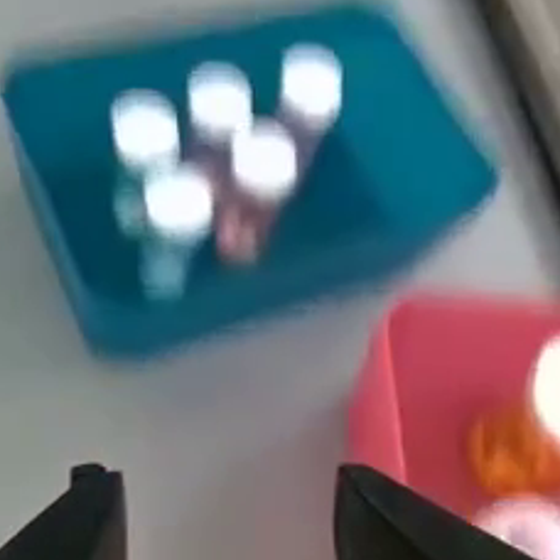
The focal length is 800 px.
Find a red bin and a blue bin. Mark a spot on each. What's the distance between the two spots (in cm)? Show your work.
Red bin: pixel (418, 391), depth ≈ 34.5 cm
Blue bin: pixel (227, 308), depth ≈ 32.2 cm
Offset across the image ≈ 9.1 cm
Depth offset = 34.5 - 32.2 = 2.3 cm
Total distance = sqrt(offset across the image^2 + depth offset^2) = sqrt(9.1^2 + 2.3^2) = 9.4 cm
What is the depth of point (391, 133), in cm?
38.8
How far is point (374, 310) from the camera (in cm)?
36.4
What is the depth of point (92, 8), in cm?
42.0
